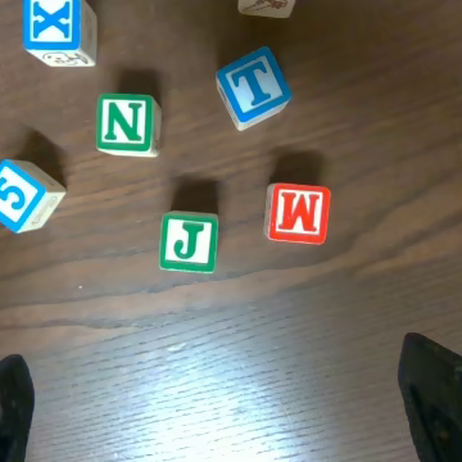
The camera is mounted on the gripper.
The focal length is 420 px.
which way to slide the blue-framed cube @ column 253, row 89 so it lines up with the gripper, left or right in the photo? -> left
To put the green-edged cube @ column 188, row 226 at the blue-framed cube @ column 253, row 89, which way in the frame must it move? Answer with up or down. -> up
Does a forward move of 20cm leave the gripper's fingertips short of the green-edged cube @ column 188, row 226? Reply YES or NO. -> NO
